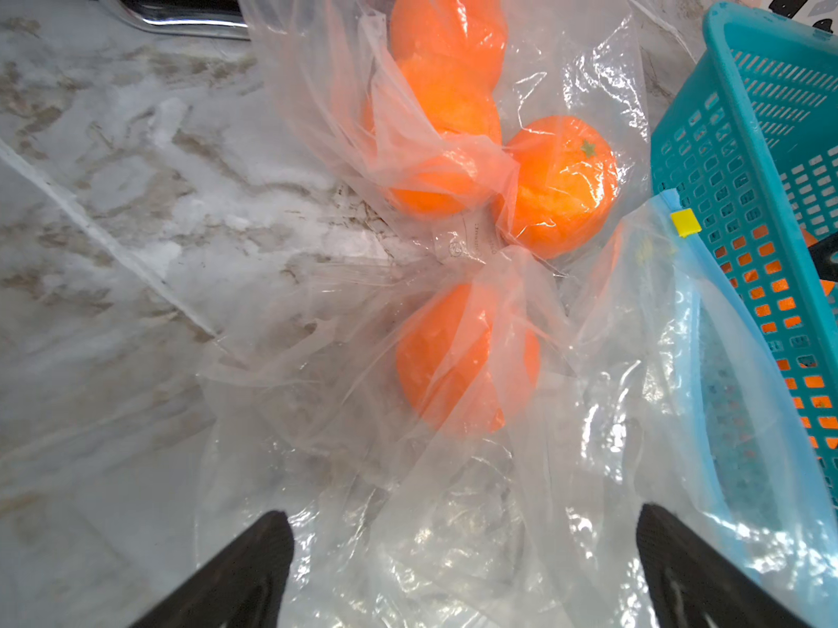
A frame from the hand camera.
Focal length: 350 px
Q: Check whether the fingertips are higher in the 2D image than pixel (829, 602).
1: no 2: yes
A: 2: yes
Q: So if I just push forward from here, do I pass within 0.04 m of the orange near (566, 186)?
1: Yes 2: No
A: 2: No
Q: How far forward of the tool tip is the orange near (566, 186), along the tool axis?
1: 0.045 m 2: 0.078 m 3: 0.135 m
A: 3: 0.135 m
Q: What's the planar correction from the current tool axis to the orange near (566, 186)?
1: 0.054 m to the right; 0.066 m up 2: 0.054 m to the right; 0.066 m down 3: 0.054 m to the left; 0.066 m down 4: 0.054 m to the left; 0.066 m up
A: 1: 0.054 m to the right; 0.066 m up
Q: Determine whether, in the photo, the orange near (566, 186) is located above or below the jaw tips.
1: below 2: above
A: 2: above
